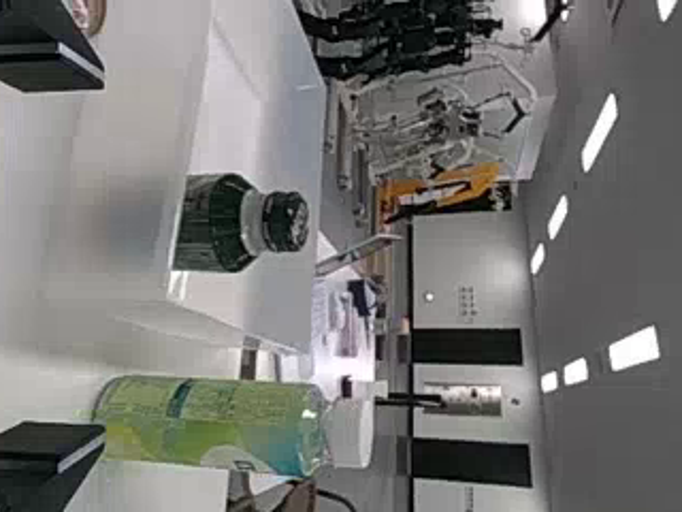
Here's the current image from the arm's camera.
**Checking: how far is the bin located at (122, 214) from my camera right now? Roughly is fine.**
1 foot

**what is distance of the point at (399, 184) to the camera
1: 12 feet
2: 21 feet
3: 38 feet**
2: 21 feet

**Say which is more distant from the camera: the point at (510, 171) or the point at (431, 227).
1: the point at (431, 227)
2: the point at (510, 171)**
1: the point at (431, 227)

